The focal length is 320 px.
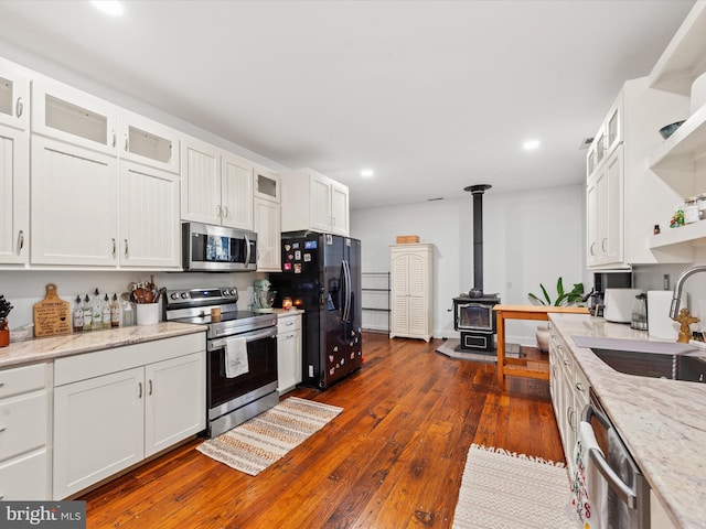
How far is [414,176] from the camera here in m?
4.76

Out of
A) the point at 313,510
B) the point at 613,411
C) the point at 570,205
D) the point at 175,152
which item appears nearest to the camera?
the point at 613,411

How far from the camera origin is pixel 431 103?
2.68 m

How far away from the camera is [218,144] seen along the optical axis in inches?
132

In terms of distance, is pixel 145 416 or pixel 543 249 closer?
pixel 145 416

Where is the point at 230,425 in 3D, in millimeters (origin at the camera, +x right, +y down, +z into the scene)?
(-993, 1304, 2602)

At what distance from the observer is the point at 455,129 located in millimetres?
3176

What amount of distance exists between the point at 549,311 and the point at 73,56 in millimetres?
4574

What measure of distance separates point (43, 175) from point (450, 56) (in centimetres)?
260

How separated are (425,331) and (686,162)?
14.7 feet

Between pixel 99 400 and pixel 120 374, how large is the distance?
161mm

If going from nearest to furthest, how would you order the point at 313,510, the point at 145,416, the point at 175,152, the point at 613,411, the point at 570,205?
1. the point at 613,411
2. the point at 313,510
3. the point at 145,416
4. the point at 175,152
5. the point at 570,205

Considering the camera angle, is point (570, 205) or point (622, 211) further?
point (570, 205)

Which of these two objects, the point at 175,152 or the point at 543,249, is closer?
the point at 175,152

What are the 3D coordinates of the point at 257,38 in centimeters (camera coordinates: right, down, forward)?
(-57, -135, 192)

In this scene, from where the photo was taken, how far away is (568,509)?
3.84 feet

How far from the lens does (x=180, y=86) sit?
2420 millimetres

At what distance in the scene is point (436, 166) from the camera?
432 centimetres

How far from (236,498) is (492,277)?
523 cm

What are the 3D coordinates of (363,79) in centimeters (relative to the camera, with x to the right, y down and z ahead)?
(8, -135, 235)

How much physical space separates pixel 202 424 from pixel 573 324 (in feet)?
9.75

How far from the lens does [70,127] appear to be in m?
2.14

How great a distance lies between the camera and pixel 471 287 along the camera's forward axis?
19.7 feet
